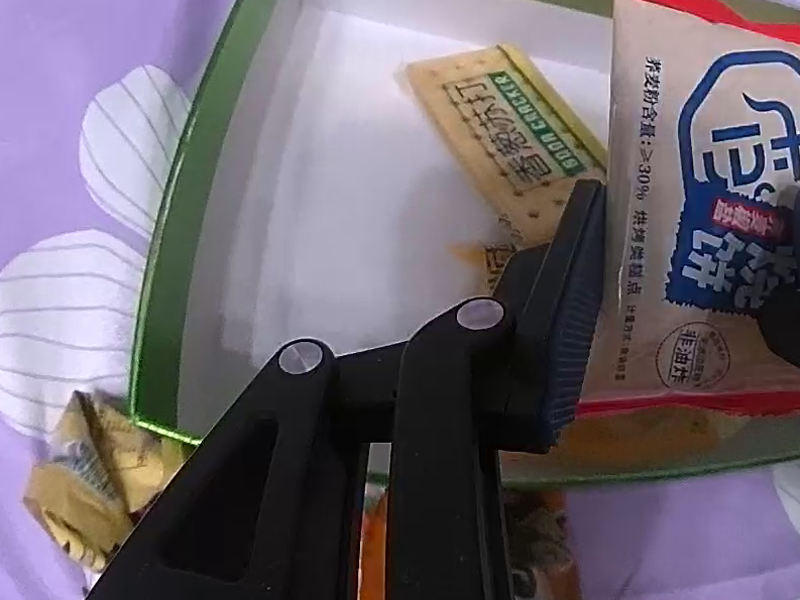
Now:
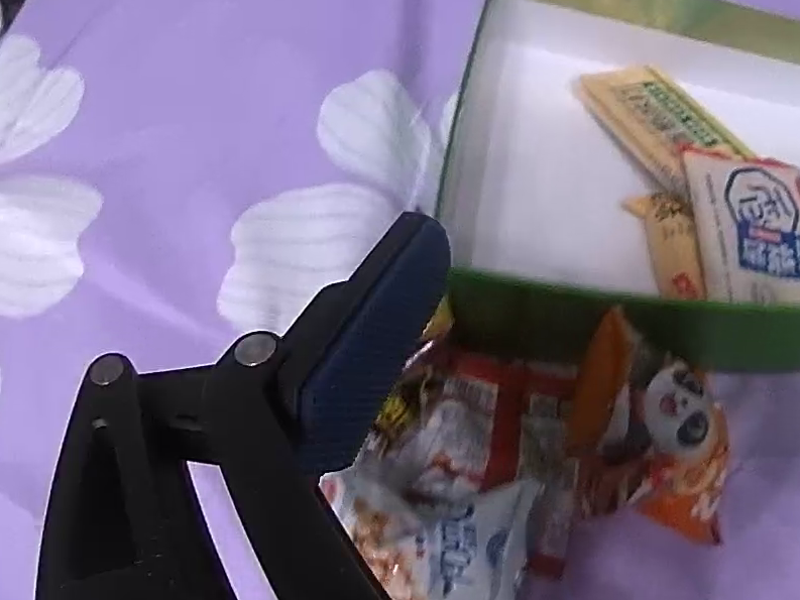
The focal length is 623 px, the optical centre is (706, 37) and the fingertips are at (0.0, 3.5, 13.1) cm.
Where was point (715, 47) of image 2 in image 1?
[592, 18]
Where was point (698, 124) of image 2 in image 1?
[557, 135]
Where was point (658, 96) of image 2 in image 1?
[508, 93]
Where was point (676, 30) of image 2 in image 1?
out of view
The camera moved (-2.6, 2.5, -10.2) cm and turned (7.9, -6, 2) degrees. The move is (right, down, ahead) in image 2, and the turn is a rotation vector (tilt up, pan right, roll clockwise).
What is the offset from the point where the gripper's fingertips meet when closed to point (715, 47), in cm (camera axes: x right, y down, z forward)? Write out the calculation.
In image 1: (592, 18)
Lens distortion: small
Corrected for the turn = (592, 18) rotated by (-7.9, 6, -2) degrees = (659, 107)
Parallax in y = 107 - 47 = 60 px
Pixels from centre = 107 - 37 = 70 px
Depth = (focal length · move down - pixels from centre · move ahead) / parallax = (623 · 2.5 - 70 · (-10.2)) / 60 = (1557.5 - (-714)) / 60 = 2271.5 / 60 = 37.9 cm
Right of the camera = (x - centre x) · depth / focal length = (715 - 706) · 37.9 / 623 = 0.5 cm
Down from the camera = (y - centre y) · depth / focal length = (47 - 37) · 37.9 / 623 = 0.6 cm
From the fingertips = (right, down, depth) - fingertips = (0.5, 0.6, 37.9) - (0.0, 3.5, 13.1) = (0.5, -2.9, 24.8) cm
Would the fingertips close on that exact spot? no
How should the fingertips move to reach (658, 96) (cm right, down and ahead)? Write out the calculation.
In image 1: (508, 93)
Lens distortion: small
Corrected for the turn = (508, 93) rotated by (-7.9, 6, -2) degrees = (578, 184)
Parallax in y = 184 - 96 = 88 px
Pixels from centre = 184 - 37 = 147 px
Depth = (focal length · move down - pixels from centre · move ahead) / parallax = (623 · 2.5 - 147 · (-10.2)) / 88 = (1557.5 - (-1499.4)) / 88 = 3056.9 / 88 = 34.7 cm
Right of the camera = (x - centre x) · depth / focal length = (658 - 706) · 34.7 / 623 = -2.7 cm
Down from the camera = (y - centre y) · depth / focal length = (96 - 37) · 34.7 / 623 = 3.3 cm
From the fingertips = (right, down, depth) - fingertips = (-2.7, 3.3, 34.7) - (0.0, 3.5, 13.1) = (-2.7, -0.2, 21.6) cm
Would the fingertips close on that exact spot? no
